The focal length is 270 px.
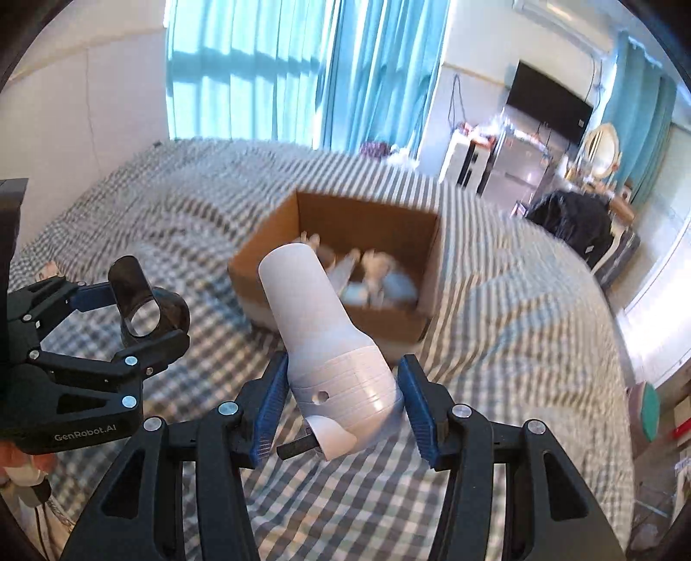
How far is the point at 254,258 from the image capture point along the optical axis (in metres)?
0.319

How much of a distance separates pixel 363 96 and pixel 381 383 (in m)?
2.451

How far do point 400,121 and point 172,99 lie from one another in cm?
185.9

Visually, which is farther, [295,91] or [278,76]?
[295,91]

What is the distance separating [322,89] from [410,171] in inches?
72.49

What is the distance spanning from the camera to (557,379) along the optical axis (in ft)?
0.854

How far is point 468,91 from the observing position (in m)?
1.468

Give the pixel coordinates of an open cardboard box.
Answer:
(388, 319)

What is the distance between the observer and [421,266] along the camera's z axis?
0.414 metres

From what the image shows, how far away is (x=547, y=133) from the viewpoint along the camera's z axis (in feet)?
4.539

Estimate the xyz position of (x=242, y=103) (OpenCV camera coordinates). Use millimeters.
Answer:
(-548, -999, 1091)

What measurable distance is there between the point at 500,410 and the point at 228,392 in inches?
11.69

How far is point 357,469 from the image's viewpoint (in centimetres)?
19.6

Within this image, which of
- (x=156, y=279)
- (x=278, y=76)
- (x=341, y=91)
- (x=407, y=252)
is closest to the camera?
(x=156, y=279)

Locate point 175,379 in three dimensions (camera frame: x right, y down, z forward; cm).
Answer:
(-17.5, 9.2, 22.4)

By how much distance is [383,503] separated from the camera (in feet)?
0.525

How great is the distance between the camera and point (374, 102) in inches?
73.97

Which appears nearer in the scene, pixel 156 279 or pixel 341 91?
pixel 156 279
